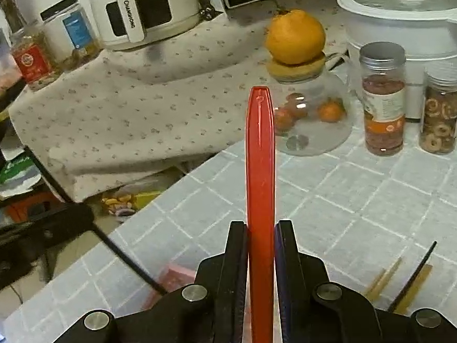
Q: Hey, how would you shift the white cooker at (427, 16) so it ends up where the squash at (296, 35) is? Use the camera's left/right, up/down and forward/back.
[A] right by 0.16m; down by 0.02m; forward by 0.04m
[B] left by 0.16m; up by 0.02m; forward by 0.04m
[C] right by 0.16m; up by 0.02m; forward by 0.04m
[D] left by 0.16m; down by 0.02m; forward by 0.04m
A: D
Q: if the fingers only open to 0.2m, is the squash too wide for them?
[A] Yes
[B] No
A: B
